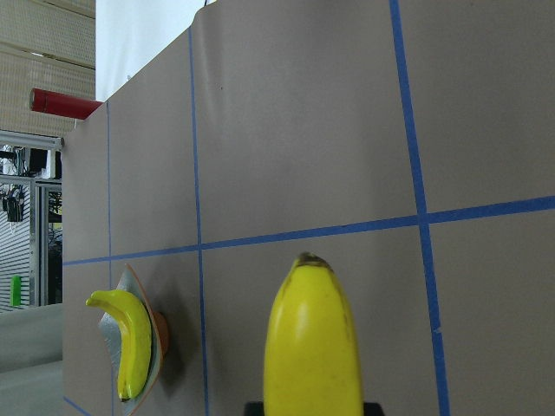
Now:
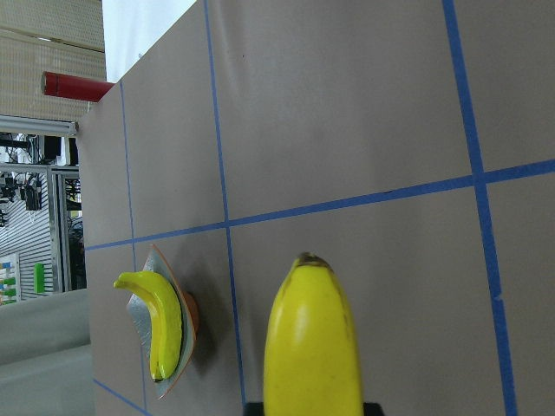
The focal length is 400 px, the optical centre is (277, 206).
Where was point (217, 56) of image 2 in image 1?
[198, 87]
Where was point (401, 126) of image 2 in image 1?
[358, 165]
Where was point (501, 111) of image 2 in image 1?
[443, 158]
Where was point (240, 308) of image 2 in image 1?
[208, 331]
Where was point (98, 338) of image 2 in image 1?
[69, 355]
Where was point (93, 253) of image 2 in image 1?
[70, 268]
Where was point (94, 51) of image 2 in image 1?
[86, 68]
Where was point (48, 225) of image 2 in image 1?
[29, 238]
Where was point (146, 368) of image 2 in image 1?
[114, 387]
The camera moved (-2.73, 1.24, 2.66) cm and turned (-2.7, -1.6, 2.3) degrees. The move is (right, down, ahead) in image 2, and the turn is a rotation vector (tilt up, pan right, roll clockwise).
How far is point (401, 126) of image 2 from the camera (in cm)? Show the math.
Match in image 1: (358, 165)
Lens distortion: small
Without the rotation = (358, 165) rotated by (2.7, 1.6, -2.3) degrees = (368, 142)
Shift in x = 368 − 401 = -33 px
Pixels from centre = 368 − 277 = 91 px
Depth = (focal length × move right − pixels from centre × move ahead) ÷ shift = (400 × (-2.73) − 91 × 2.66) ÷ (-33) = (-1092 − 242.06) ÷ (-33) = -1334.06 ÷ (-33) = 40.4 cm
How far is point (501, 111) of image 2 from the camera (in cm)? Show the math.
Match in image 1: (443, 158)
Lens distortion: small
Without the rotation = (443, 158) rotated by (2.7, 1.6, -2.3) degrees = (455, 131)
Shift in x = 455 − 501 = -46 px
Pixels from centre = 455 − 277 = 178 px
Depth = (focal length × move right − pixels from centre × move ahead) ÷ shift = (400 × (-2.73) − 178 × 2.66) ÷ (-46) = (-1092 − 473.48) ÷ (-46) = -1565.48 ÷ (-46) = 34.0 cm
